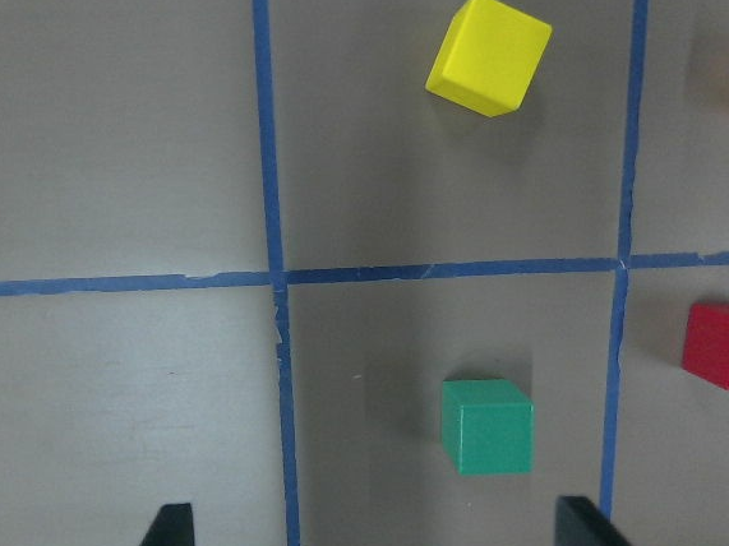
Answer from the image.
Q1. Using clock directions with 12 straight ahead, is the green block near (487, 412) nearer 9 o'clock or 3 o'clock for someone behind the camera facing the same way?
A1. 3 o'clock.

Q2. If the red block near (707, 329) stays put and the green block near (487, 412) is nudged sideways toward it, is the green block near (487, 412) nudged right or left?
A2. Right.

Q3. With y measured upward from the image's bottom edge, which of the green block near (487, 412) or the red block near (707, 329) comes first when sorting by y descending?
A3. The red block.

